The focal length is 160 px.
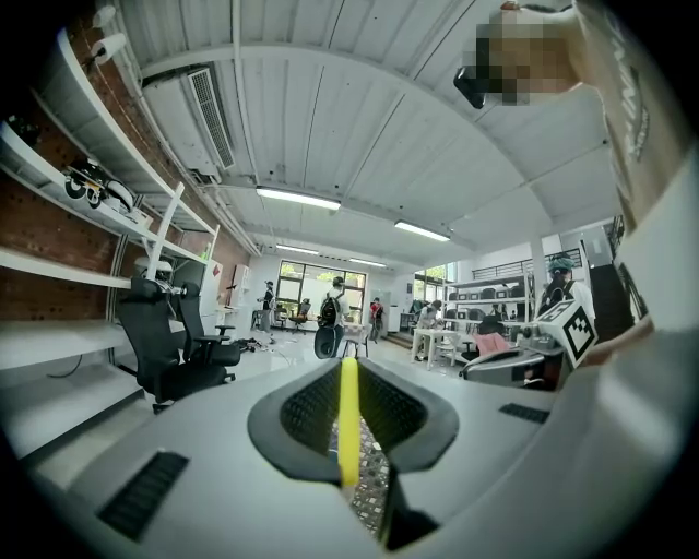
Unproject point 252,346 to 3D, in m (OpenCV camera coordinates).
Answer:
(-1.810, 1.339, 2.779)

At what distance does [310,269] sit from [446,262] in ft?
13.780

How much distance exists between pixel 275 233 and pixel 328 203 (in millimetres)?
2468

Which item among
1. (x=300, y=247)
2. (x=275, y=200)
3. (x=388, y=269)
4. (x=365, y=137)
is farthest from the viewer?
(x=388, y=269)

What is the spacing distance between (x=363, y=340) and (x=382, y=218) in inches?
87.97

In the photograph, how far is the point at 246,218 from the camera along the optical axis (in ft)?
11.820

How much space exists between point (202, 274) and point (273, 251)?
353.7cm

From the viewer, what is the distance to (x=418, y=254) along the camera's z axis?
470.7cm

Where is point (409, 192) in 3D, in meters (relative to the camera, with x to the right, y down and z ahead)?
(0.962, -1.317, 2.309)

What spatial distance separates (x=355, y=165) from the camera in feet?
6.321

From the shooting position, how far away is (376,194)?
8.134 feet

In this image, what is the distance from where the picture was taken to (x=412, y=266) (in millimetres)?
5090

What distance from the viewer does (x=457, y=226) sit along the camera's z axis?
2902mm

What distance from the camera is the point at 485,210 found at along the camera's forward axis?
2.207 m

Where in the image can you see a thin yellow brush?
(347, 420)

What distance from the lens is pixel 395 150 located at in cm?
160.5

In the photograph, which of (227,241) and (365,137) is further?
(227,241)

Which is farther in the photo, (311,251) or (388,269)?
(388,269)
